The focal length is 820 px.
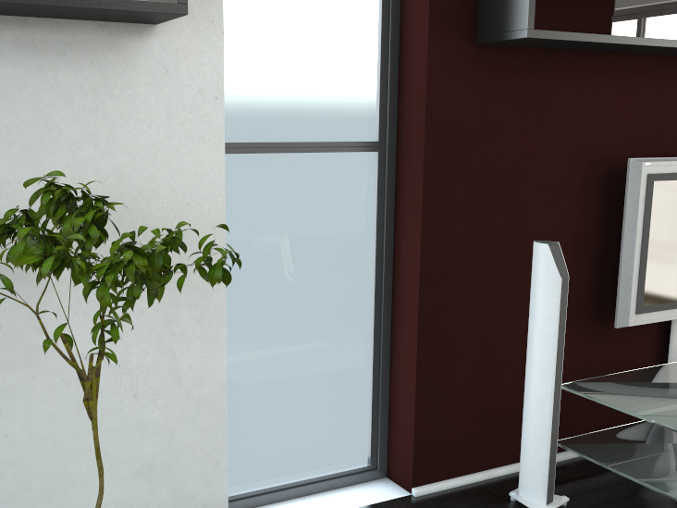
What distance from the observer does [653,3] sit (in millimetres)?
3604

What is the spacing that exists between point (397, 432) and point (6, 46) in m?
2.33

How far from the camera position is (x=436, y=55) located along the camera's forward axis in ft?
11.3

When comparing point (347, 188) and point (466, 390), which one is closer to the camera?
point (347, 188)

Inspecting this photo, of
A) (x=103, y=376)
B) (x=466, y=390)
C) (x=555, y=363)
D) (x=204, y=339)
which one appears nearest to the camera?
(x=103, y=376)

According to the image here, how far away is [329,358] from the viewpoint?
3.63 m

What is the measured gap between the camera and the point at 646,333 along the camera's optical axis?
436 centimetres

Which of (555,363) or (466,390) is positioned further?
(466,390)

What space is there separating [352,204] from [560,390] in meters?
1.18

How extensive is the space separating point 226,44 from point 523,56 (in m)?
1.33

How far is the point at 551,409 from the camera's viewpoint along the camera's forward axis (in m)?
3.51

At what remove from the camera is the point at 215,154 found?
2.99 m

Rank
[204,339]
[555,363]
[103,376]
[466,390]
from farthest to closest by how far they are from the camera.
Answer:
[466,390]
[555,363]
[204,339]
[103,376]

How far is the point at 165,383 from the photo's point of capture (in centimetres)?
302

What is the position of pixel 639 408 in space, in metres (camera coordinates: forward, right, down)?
(3.66, 1.32, 0.68)

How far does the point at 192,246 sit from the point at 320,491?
1.39 metres

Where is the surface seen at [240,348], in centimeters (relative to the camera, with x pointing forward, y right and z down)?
(340, -41, 39)

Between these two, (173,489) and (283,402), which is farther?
(283,402)

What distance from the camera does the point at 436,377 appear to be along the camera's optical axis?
3683mm

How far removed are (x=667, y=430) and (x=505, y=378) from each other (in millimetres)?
965

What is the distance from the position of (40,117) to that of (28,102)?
0.20 feet

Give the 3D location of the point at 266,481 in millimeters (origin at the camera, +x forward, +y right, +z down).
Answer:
(3560, -315, 999)

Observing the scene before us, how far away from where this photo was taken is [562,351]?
3.50m
